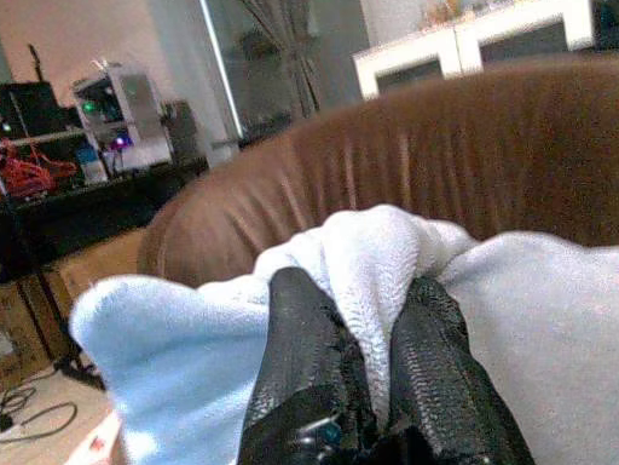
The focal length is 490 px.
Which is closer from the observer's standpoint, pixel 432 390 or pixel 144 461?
pixel 432 390

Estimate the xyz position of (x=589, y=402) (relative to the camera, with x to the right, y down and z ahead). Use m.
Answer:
(0.053, 0.032, 0.090)

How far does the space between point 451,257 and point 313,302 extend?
0.159 ft

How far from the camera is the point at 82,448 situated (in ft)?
2.386

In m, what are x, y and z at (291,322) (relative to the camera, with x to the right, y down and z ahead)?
(-0.003, 0.014, 0.075)

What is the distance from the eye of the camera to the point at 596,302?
0.109m

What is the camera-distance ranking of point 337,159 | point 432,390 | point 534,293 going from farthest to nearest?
1. point 337,159
2. point 534,293
3. point 432,390

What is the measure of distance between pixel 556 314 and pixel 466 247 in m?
0.027

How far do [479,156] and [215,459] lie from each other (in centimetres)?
70.4

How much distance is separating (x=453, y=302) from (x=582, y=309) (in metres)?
0.045

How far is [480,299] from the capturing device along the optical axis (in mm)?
115

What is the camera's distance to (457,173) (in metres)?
0.750

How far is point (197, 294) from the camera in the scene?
0.320ft

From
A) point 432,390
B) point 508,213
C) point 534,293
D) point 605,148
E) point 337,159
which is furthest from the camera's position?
point 337,159

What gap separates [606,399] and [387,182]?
2.440 feet

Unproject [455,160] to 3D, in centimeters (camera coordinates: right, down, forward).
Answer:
(22.4, -10.9, 75.5)

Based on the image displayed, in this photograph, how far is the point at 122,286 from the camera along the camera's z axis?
90 mm

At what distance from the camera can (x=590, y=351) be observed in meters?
0.096

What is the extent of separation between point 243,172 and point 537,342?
82.5 centimetres

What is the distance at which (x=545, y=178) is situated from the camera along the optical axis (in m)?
0.633

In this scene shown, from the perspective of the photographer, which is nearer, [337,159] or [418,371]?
[418,371]

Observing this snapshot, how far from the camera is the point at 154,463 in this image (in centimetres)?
9.9

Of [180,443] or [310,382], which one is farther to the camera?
[180,443]
